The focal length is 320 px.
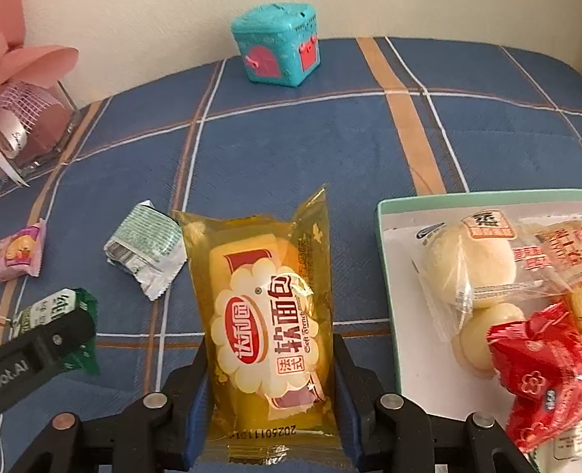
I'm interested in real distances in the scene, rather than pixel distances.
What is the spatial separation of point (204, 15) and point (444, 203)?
1.305ft

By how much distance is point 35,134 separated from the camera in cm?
32.8

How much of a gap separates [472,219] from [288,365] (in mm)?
131

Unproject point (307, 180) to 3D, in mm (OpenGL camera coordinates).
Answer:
(14, 45, -251)

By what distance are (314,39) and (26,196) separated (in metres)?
0.441

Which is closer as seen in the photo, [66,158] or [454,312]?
[454,312]

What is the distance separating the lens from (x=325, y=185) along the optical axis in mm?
246

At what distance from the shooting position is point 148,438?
0.057 metres

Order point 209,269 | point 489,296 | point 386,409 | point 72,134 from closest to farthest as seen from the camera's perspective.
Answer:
point 386,409, point 209,269, point 489,296, point 72,134

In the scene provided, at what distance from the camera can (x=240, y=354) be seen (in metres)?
0.089

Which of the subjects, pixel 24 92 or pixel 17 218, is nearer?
pixel 24 92

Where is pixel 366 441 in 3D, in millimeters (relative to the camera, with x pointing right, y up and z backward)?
(20, -50, -65)

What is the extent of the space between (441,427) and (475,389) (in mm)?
116

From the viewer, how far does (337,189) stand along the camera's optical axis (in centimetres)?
24.3

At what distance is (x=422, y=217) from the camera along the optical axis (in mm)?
197

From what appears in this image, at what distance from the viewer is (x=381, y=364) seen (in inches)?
6.74

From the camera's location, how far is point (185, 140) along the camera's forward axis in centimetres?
30.5

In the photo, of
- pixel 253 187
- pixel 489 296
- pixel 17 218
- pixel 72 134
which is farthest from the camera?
pixel 72 134

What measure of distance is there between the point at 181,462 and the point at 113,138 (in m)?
0.395

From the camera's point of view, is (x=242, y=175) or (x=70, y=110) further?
(x=70, y=110)

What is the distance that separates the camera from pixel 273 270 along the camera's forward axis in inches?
3.87

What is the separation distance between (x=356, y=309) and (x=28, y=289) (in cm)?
32.3

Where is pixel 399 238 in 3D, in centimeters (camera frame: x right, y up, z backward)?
(7.0, -0.1, -19.4)
